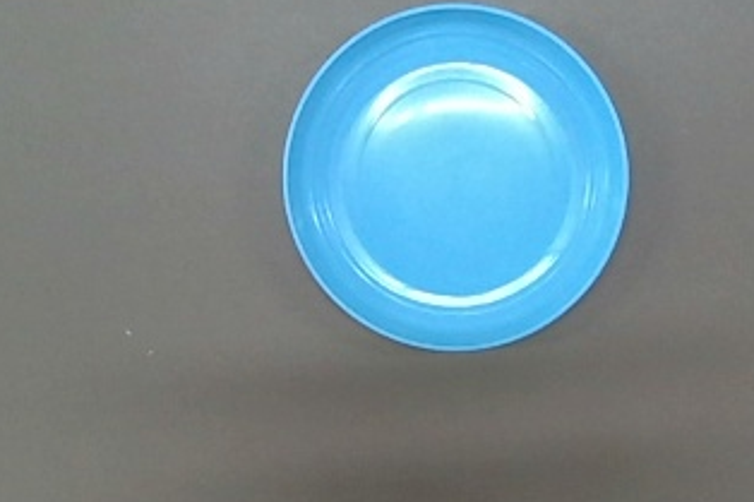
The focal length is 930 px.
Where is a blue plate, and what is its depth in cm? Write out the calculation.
Pixel: (455, 142)
Edges: (284, 177), (627, 177)
Span in pixels = 627 - 284 = 343 px
Real span ≈ 19.7 cm
Distance = focal length × real span / span in pixels = 930 × 19.7 / 343 = 53.4 cm
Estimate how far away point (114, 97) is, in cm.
55.0
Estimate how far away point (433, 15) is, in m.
0.523
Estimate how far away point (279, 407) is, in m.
0.576
